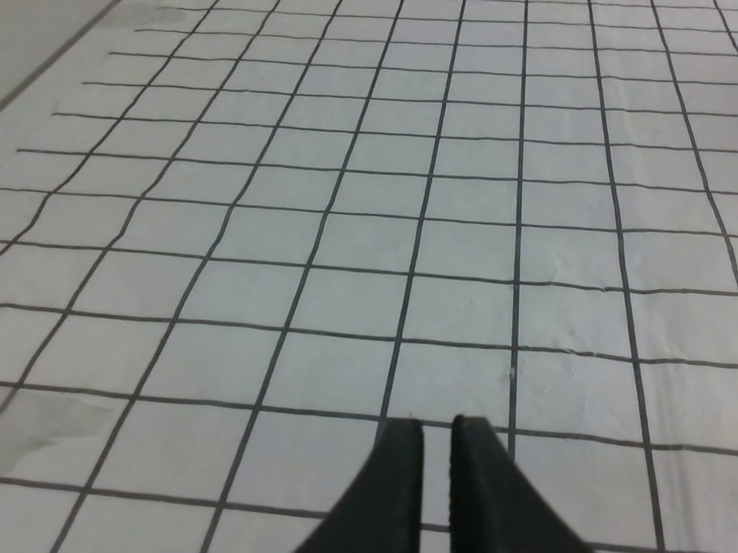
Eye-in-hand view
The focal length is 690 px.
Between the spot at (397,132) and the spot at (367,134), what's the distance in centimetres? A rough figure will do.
2 cm
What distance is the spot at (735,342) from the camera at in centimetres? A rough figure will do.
28 cm
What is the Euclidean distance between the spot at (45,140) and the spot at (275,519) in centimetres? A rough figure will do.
30 cm
